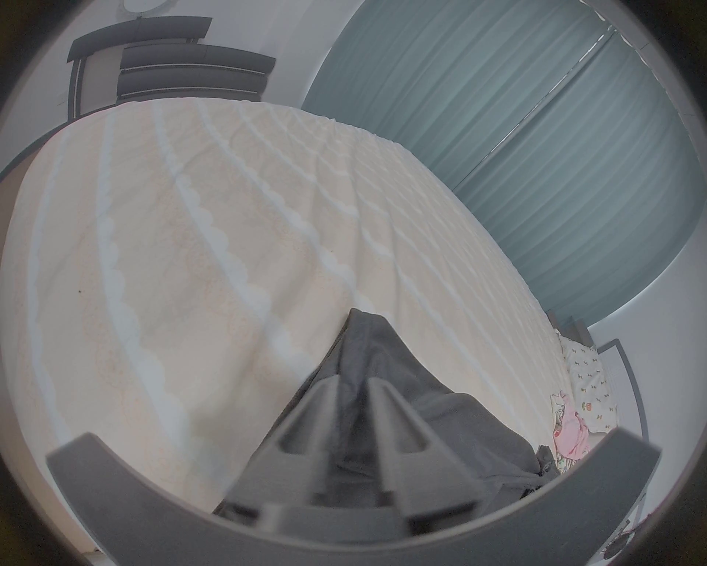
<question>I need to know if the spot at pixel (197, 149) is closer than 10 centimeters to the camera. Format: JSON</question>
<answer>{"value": false}</answer>
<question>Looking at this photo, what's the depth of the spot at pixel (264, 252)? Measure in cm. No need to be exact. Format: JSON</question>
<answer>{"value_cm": 14}</answer>
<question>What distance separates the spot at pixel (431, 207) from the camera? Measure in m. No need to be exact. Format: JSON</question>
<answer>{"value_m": 0.47}</answer>
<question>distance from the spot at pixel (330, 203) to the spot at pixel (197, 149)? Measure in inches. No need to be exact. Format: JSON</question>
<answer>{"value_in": 7}</answer>
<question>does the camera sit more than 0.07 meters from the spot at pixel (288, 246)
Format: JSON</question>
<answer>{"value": true}</answer>
